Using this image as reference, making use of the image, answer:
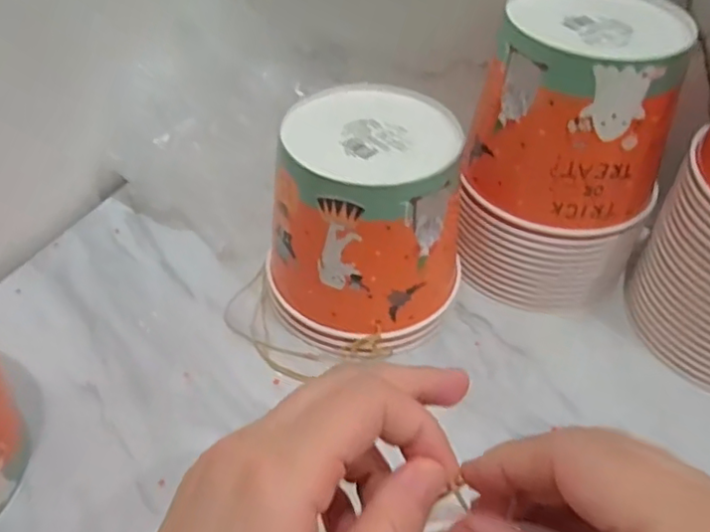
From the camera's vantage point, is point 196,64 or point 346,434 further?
point 196,64

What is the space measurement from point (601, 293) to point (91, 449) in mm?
419

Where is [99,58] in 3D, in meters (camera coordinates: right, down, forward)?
(-0.240, -0.196, 0.593)

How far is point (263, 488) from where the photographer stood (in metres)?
0.18

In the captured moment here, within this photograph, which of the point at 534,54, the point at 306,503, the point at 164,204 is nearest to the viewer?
the point at 306,503

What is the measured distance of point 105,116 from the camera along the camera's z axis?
24.50 inches

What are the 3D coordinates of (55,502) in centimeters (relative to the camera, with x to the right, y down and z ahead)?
(-19.4, 15.3, 40.9)

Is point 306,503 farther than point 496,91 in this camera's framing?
No

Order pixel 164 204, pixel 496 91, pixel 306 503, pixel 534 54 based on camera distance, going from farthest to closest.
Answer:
pixel 164 204 > pixel 496 91 > pixel 534 54 > pixel 306 503

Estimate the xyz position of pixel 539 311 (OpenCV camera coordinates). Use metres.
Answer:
(0.158, 0.039, 0.538)

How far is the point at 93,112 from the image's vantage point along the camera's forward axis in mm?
612

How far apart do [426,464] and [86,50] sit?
527 mm

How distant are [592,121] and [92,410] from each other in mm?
402

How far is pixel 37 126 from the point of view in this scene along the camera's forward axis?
576 millimetres

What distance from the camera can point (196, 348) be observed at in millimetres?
504

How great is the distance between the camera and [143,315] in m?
0.52

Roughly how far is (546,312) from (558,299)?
0.58 inches

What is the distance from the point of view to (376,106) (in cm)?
48.1

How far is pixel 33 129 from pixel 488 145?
0.41 meters

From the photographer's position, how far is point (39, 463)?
429 mm

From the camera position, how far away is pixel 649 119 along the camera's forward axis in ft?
1.40

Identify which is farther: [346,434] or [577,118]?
[577,118]

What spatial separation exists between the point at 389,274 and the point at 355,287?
0.088 feet
